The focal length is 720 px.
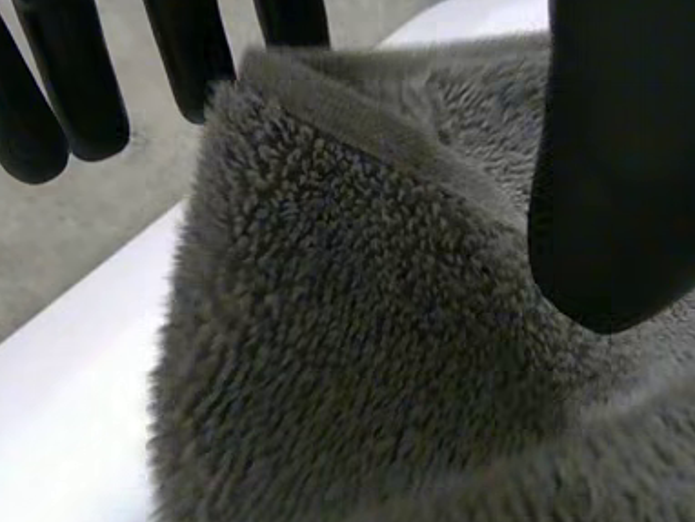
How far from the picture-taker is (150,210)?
2.172 feet

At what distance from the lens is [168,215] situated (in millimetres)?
661

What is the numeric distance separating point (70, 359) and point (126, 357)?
0.215ft

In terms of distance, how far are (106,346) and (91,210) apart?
0.652ft

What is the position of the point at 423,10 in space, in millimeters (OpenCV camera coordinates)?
(93, -315, 897)

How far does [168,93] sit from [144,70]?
0.104ft

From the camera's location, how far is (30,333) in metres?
0.561

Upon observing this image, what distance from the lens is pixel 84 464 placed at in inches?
14.06

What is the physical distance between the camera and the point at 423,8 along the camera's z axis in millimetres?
897

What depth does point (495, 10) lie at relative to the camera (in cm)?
72.9

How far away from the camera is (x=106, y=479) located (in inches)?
13.31

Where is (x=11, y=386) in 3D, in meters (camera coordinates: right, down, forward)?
(-0.237, 0.089, 0.484)

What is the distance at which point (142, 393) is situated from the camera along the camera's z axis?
39.0cm

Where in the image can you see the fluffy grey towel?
(406, 391)
